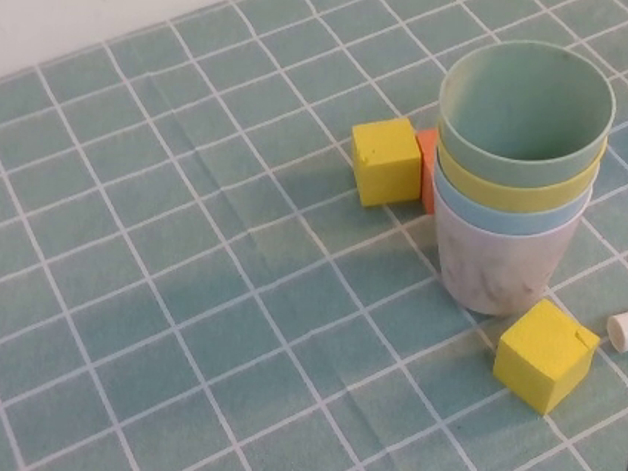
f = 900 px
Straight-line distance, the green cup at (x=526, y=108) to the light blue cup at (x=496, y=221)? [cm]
6.2 centimetres.
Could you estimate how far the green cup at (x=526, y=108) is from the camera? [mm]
423 millimetres.
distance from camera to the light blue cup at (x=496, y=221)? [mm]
400 millimetres.
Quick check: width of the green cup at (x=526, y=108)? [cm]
7.3 centimetres.
